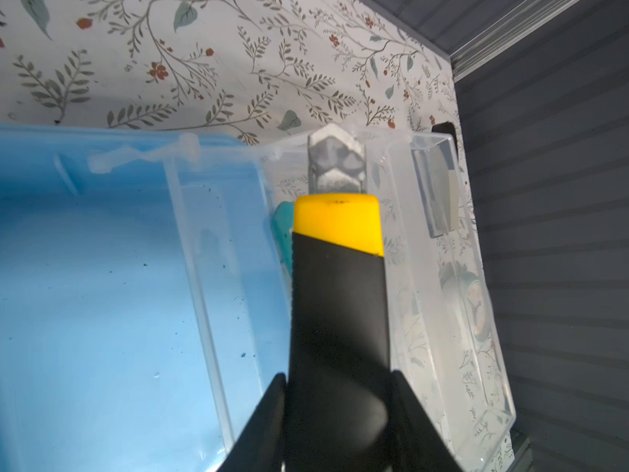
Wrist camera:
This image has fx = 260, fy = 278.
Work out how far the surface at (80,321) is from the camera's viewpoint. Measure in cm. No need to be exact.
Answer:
That's 18 centimeters.
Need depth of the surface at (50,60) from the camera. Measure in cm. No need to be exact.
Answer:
19 centimeters, roughly.
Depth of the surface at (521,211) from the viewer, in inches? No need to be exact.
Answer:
The depth is 19 inches.
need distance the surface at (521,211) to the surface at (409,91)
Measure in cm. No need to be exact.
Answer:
About 31 centimeters apart.
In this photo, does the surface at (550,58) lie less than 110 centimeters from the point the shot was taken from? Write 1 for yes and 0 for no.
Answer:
1
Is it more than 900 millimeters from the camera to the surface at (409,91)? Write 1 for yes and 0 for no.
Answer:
0
